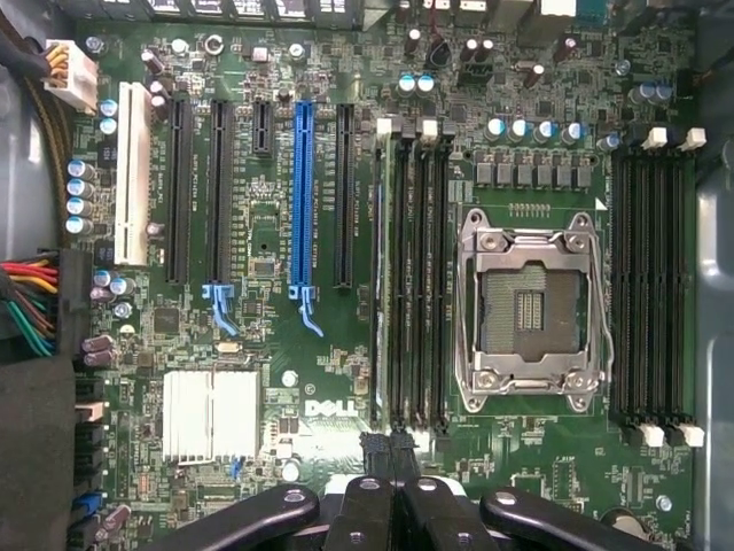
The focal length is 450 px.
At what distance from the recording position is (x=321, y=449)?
226 millimetres

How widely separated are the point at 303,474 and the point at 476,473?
0.088 meters

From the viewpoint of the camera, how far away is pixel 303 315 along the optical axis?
0.215 meters

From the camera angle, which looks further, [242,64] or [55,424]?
[242,64]

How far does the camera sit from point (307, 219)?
0.729 ft

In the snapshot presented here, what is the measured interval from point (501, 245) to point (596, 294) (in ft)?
0.185

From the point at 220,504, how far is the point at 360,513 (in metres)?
0.169

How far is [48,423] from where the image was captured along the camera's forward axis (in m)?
0.181

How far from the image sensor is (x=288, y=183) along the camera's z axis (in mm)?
228

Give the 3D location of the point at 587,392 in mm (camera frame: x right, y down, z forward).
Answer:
(113, 56, 228)

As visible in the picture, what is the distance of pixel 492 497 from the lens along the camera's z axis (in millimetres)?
93

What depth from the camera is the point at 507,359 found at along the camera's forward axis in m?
0.226

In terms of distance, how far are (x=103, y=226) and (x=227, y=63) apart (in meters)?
0.102

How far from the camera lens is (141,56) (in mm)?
213

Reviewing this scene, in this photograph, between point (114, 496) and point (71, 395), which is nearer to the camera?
point (71, 395)

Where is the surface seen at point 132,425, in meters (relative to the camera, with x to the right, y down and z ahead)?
(-0.115, 0.071, 0.221)

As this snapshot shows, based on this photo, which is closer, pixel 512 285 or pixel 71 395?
pixel 71 395

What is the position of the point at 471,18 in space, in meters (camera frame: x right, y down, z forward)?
(0.053, -0.132, 0.225)

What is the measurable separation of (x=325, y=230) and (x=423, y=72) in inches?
3.78

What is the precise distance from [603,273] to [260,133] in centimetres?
18.9

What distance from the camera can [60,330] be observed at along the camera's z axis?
0.198 metres
